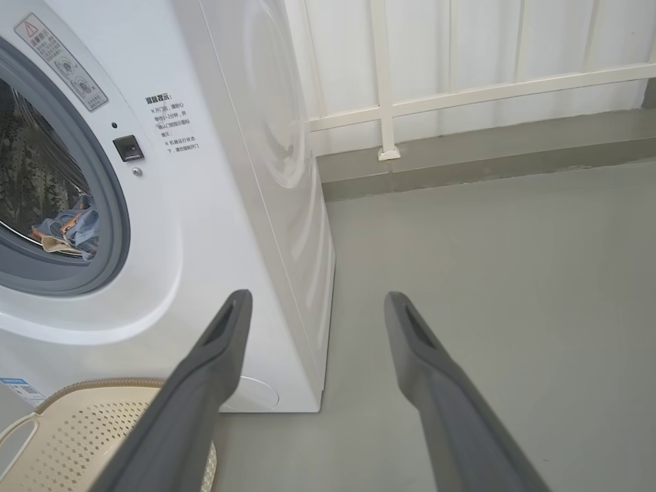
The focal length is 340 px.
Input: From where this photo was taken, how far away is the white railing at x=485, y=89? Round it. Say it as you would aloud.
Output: Ninety-two centimetres.
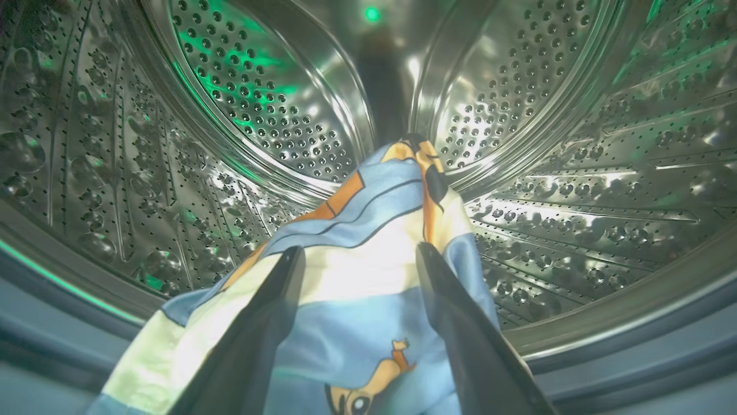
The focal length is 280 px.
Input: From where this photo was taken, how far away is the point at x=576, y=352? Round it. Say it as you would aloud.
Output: Thirteen centimetres.
